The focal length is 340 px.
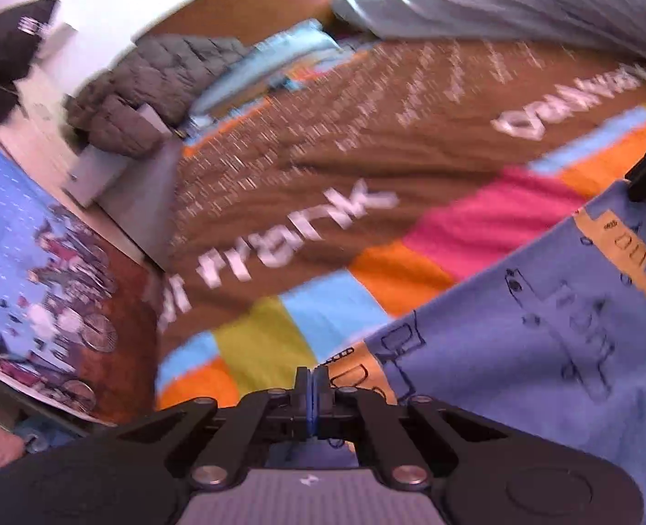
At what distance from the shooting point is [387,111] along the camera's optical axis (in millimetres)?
490

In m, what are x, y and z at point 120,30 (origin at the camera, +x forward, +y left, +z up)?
(1.105, 0.921, 1.121)

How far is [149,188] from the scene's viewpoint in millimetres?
1087

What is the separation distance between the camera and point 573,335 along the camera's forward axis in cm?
13.7

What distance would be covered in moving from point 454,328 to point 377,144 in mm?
305

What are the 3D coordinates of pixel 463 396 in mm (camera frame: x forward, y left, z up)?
(143, -68, -62)

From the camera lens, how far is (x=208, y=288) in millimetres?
316

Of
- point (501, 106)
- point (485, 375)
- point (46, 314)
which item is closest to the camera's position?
point (485, 375)

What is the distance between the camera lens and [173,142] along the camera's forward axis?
1.03m

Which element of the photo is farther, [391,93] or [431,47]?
[431,47]

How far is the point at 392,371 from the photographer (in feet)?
0.52

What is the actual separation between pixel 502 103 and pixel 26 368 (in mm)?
882

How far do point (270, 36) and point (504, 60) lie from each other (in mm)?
1165

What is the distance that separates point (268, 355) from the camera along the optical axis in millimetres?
234

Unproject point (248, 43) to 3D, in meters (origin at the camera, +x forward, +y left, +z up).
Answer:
(1.262, 0.314, 0.980)

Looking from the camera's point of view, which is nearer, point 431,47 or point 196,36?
point 431,47

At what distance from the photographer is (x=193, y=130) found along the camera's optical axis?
104.6cm

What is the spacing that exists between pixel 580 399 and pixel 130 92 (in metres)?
1.24

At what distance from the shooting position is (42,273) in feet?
1.88

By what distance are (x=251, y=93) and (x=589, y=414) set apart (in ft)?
3.96

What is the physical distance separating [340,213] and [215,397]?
20.5 centimetres

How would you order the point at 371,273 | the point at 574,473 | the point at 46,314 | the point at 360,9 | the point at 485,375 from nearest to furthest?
1. the point at 574,473
2. the point at 485,375
3. the point at 371,273
4. the point at 46,314
5. the point at 360,9
